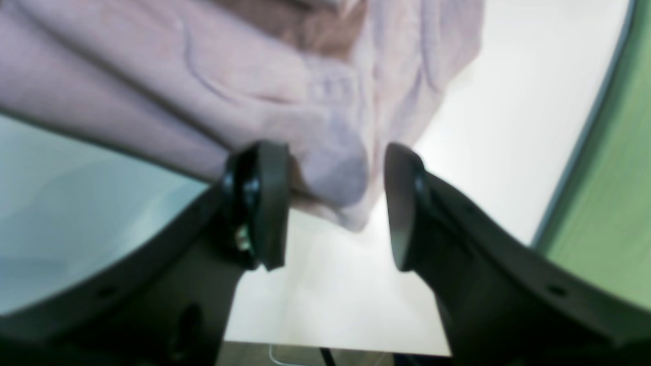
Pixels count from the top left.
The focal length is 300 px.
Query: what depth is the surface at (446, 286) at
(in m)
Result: Approx. 0.08 meters.
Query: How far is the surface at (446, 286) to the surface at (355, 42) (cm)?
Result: Approx. 10 centimeters.
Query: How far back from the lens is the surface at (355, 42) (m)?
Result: Approx. 0.13 meters.
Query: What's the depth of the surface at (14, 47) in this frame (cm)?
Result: Approx. 10 centimeters.
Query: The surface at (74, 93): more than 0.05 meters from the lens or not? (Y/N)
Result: Y.
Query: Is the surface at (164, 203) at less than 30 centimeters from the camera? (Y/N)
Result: Y.
